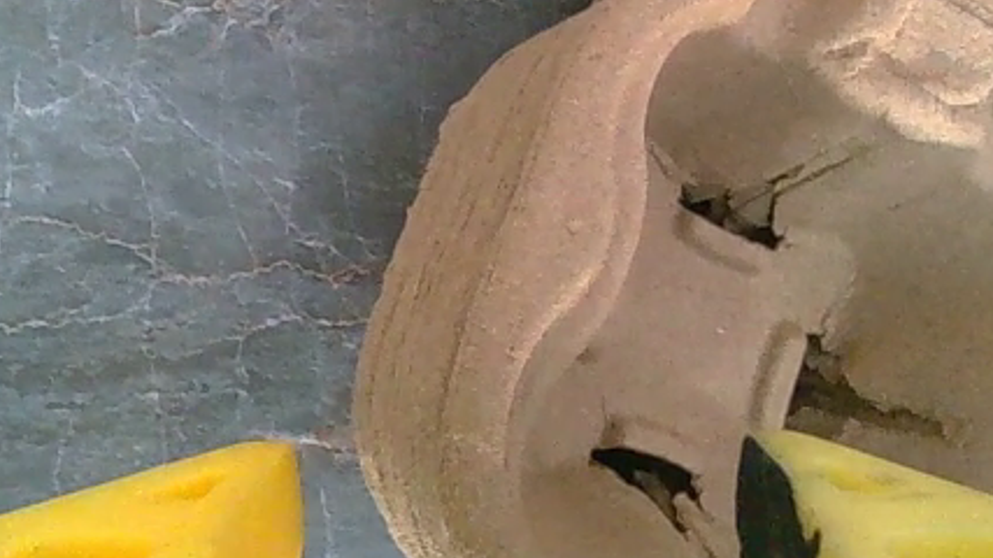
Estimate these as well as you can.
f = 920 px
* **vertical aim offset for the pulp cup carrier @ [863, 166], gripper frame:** Up by 6 mm
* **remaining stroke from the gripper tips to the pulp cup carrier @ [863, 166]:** 61 mm
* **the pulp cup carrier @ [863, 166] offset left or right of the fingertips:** Right by 55 mm
